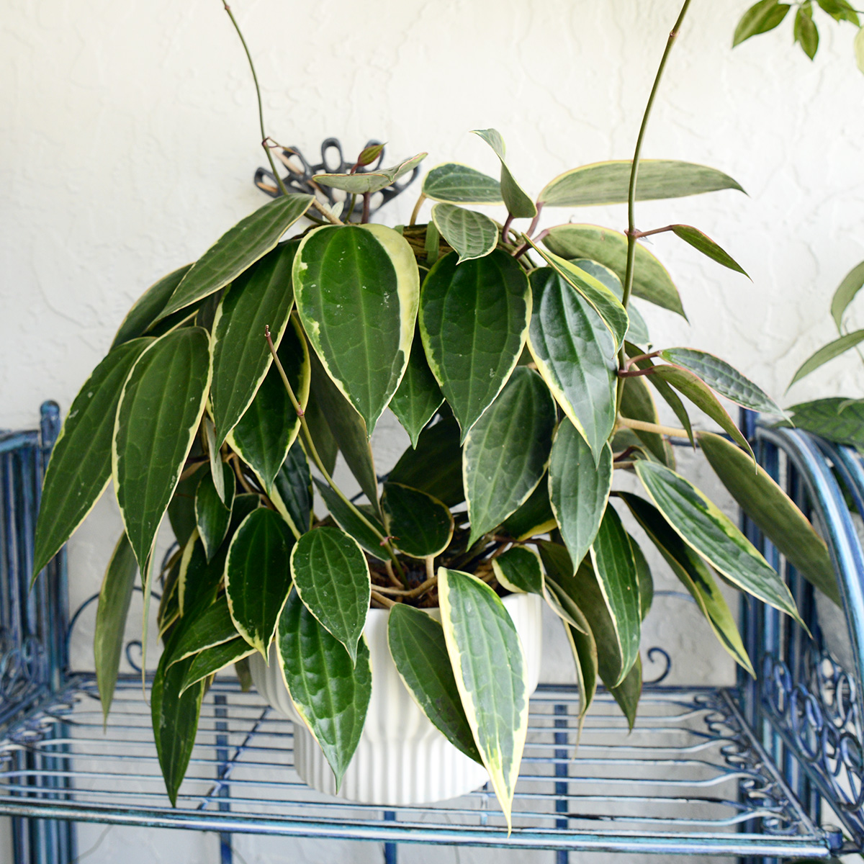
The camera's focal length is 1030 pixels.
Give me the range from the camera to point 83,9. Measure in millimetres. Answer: About 834 mm.
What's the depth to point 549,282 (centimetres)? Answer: Its depth is about 56.8 cm.
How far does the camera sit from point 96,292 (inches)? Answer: I'd estimate 33.9 in.
